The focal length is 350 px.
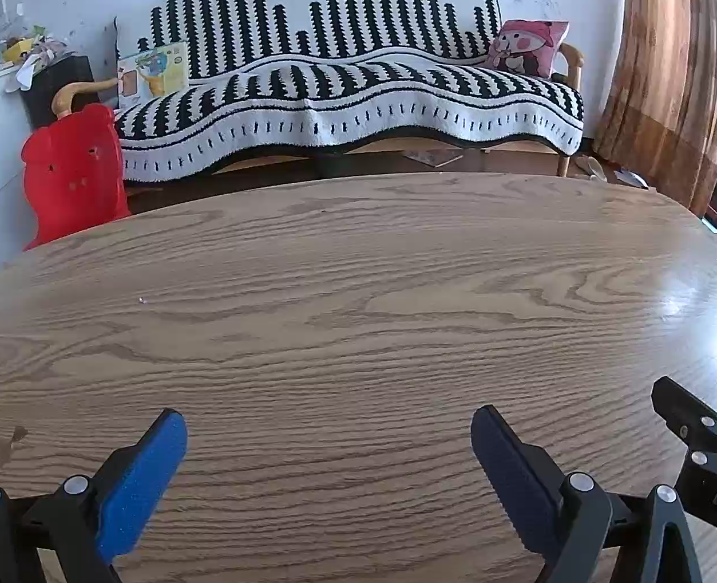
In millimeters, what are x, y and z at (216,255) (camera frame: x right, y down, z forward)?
(-120, -31, 279)

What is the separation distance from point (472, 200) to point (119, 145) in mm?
804

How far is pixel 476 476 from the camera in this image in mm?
150

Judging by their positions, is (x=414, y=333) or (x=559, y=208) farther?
(x=559, y=208)

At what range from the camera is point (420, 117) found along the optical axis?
0.846m

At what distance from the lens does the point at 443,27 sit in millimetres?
1117

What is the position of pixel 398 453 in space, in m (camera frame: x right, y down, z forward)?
(0.021, 0.080, 0.161)

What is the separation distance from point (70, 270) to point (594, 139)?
8.417 feet

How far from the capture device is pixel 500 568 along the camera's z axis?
11.4 cm

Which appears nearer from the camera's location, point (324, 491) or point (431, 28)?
point (324, 491)

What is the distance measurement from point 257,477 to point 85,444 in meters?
0.116

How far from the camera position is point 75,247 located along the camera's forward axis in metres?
0.308

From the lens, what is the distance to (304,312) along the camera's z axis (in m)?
0.231

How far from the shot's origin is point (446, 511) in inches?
5.43

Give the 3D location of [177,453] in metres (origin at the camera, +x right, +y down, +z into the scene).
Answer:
(-0.058, 0.052, 0.094)

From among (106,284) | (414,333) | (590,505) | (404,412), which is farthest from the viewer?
(106,284)

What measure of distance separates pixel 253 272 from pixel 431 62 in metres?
1.330

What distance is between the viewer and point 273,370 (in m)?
0.197

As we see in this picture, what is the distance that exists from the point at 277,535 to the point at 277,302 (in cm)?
15.2

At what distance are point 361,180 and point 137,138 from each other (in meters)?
0.721

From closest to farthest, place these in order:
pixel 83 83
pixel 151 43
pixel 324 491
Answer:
pixel 324 491 < pixel 83 83 < pixel 151 43

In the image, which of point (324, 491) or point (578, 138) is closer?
point (324, 491)

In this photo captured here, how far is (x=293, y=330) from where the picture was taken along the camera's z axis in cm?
21.9
